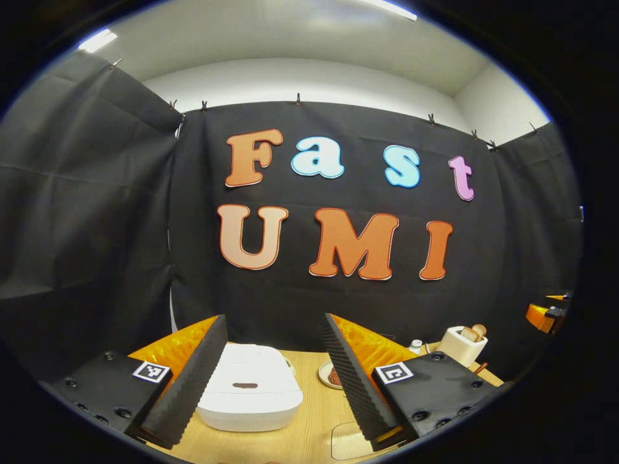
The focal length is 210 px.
Q: Depth to the small plate located at <325, 374>, please.
[A] 0.295 meters
[B] 0.589 meters
[C] 1.174 meters
A: B
Q: Tell me how far into the scene the spot at <398, 247> sits, measured from the camera.
[A] 0.818 meters
[B] 0.456 meters
A: A
Q: Say the depth of the spot at <278, 286>.
[A] 0.830 meters
[B] 0.434 meters
[C] 3.025 meters
[D] 1.584 meters
A: A
Q: If I'm looking through this camera, how far away is the spot at <233, 283>?
[A] 0.842 meters
[B] 1.631 meters
A: A
Q: How far from the camera would you say the spot at <389, 301> is?
[A] 0.576 meters
[B] 1.612 meters
[C] 0.812 meters
[D] 1.144 meters
A: C
Q: How far off is the spot at <338, 230> from whoever took this picture?
[A] 0.824 meters
[B] 1.290 meters
[C] 3.161 meters
[D] 2.020 meters
A: A
